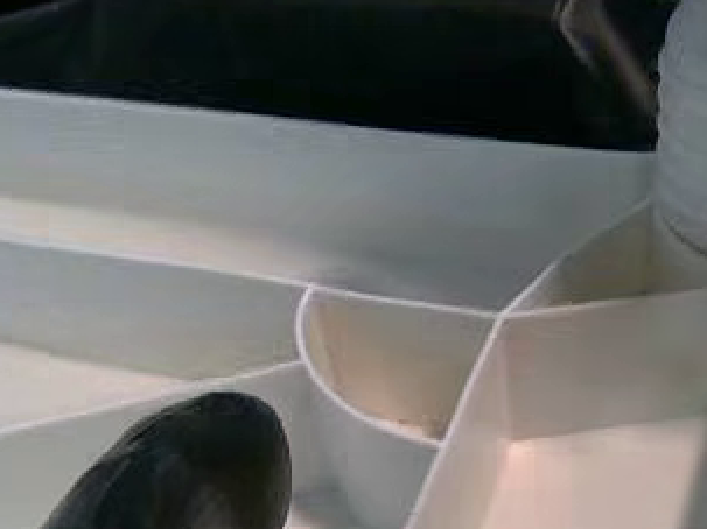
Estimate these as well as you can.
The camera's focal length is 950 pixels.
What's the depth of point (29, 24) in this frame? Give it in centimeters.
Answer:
The camera is 31.7 cm from point (29, 24).
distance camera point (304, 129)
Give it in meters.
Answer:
Somewhere near 0.216 m.
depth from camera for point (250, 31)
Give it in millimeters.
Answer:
Approximately 277 mm.
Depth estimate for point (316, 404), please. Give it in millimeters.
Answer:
About 171 mm from the camera.
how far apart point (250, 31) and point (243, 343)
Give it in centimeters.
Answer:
11.3 cm or so.
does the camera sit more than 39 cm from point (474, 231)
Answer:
No.
